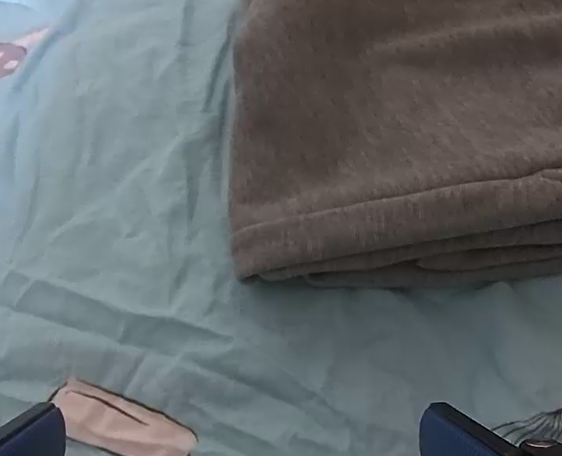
distance camera to pixel 548,319 (centimeters)	29
distance from pixel 179,114 to pixel 548,319 (centimeters)	27
pixel 268,126 distance to camera (centimeters)	32
